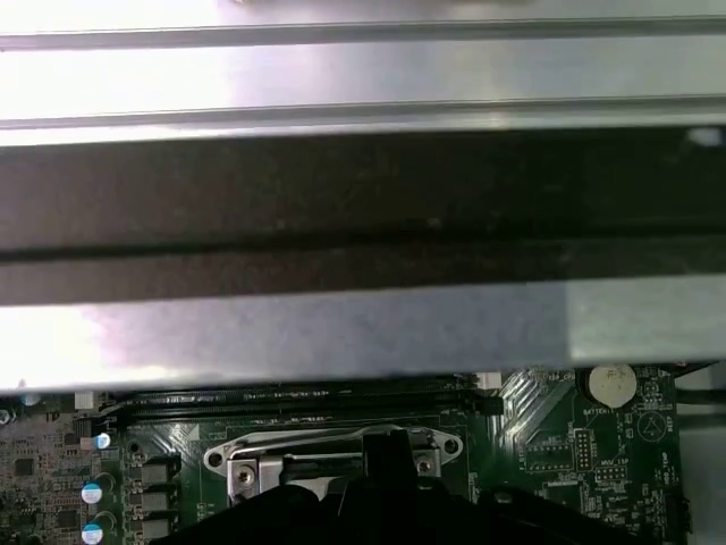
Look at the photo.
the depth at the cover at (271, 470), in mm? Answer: 172 millimeters.
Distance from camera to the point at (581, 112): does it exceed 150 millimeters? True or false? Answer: True.
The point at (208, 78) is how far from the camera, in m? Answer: 0.21 meters.
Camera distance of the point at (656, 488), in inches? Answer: 7 inches.
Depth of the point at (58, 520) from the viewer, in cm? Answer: 17 centimeters.
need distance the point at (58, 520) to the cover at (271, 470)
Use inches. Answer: 3 inches.
